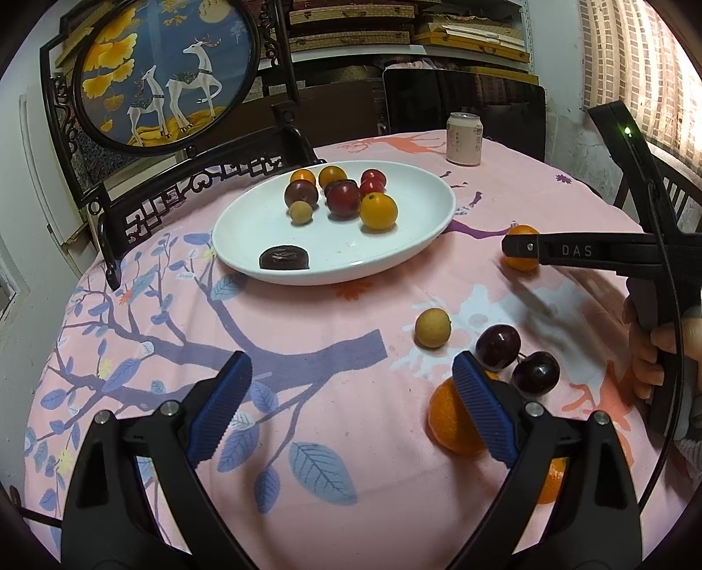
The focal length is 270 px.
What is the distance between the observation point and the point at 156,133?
0.892ft

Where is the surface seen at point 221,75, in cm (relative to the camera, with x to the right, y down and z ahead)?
(-20.1, -31.4, 29.3)

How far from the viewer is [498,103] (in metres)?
1.022

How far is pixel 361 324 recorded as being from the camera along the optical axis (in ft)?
0.621

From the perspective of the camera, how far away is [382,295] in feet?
0.679

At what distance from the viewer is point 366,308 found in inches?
7.86

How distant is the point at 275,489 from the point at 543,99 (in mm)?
1820

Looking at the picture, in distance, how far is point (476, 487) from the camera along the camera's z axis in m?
0.096

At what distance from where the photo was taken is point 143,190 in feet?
0.990

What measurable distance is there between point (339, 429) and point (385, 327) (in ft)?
0.254

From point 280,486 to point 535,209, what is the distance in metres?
0.381

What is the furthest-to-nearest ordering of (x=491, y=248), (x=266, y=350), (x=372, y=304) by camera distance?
(x=491, y=248) → (x=372, y=304) → (x=266, y=350)

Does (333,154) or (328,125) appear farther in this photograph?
(328,125)

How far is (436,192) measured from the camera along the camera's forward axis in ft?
0.918

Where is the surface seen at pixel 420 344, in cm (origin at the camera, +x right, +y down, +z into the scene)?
(4.5, 4.4, 17.1)

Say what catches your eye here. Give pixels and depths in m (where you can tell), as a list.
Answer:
- small yellow fruit (432, 328): 0.158 m
- white plate (395, 259): 0.190 m
- pale drink can (463, 138): 0.379 m
- round deer screen (162, 70)

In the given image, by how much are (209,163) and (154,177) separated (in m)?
0.093

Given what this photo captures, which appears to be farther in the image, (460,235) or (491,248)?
(460,235)
